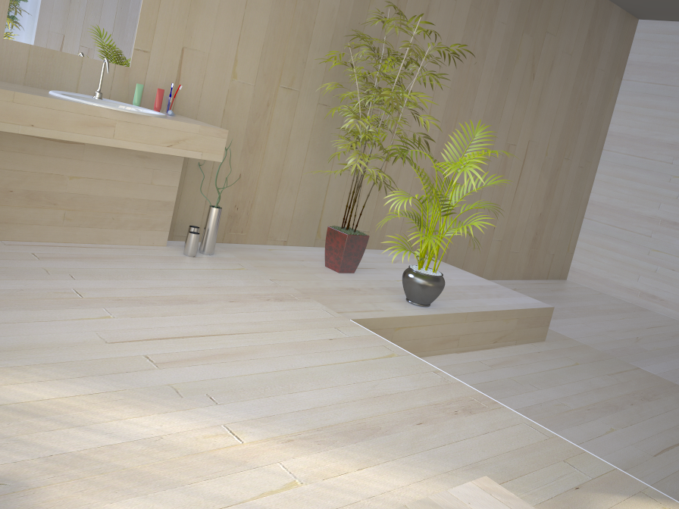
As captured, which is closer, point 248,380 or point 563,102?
point 248,380

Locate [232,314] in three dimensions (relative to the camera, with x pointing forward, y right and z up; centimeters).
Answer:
(309, -49, -27)

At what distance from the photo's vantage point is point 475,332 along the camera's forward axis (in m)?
4.25

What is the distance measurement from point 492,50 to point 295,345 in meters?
3.84

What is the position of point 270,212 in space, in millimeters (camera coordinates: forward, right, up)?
(4614, -477, 291)

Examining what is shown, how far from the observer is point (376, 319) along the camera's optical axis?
11.7 feet

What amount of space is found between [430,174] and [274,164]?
1.63 m

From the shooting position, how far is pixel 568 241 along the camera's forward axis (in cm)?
756

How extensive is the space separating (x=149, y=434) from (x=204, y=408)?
0.81 feet

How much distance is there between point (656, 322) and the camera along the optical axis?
6.54 metres

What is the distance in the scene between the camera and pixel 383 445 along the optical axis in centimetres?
220

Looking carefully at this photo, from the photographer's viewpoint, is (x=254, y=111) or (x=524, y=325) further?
(x=524, y=325)

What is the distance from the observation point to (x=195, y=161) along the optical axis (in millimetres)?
4108

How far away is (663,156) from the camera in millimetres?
6999

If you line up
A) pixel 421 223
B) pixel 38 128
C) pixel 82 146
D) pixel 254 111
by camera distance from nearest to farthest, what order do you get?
1. pixel 38 128
2. pixel 82 146
3. pixel 421 223
4. pixel 254 111

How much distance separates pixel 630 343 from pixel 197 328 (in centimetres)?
396

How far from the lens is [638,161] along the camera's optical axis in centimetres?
719

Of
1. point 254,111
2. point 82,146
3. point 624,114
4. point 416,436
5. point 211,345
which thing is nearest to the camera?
point 416,436

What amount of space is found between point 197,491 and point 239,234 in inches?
113

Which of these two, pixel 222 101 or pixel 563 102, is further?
pixel 563 102

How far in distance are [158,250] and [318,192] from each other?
138cm

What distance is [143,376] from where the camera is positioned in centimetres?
228

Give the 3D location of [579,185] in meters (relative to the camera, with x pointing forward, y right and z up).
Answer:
(7.35, 2.65, 0.77)
